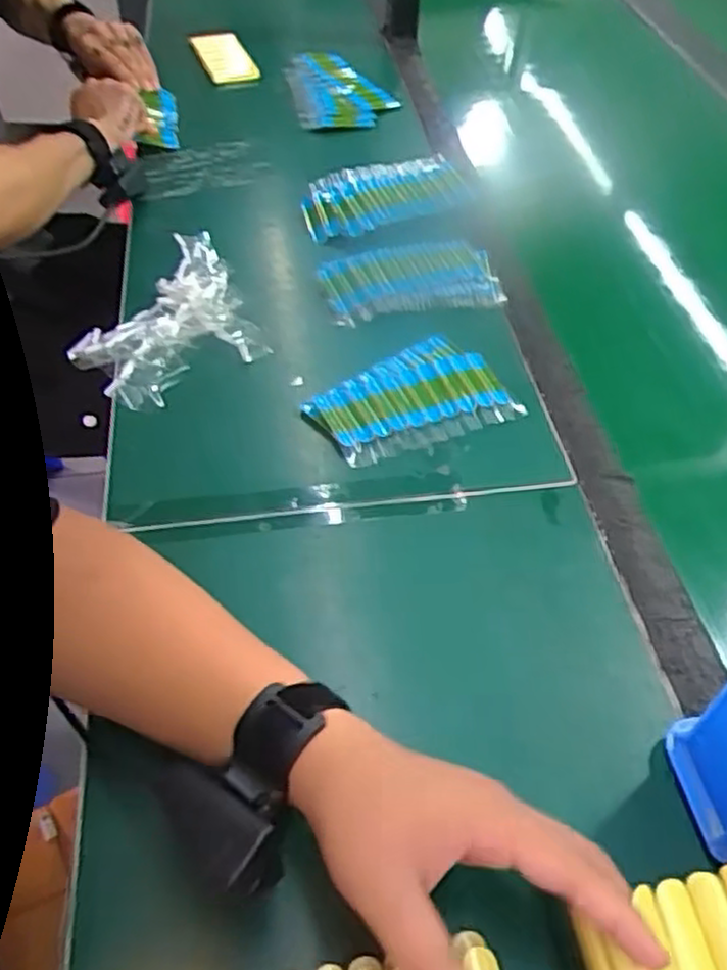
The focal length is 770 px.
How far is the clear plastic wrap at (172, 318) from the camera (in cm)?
67.7
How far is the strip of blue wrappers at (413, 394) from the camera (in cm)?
63.2
